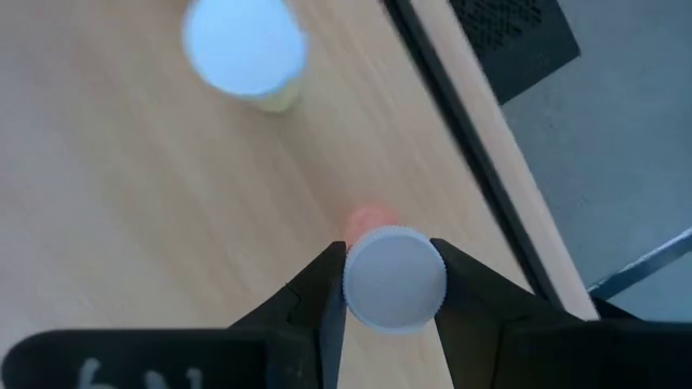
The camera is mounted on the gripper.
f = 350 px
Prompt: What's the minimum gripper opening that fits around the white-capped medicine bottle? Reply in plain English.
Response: roughly 25mm

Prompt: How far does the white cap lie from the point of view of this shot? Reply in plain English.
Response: Looks like 83mm.

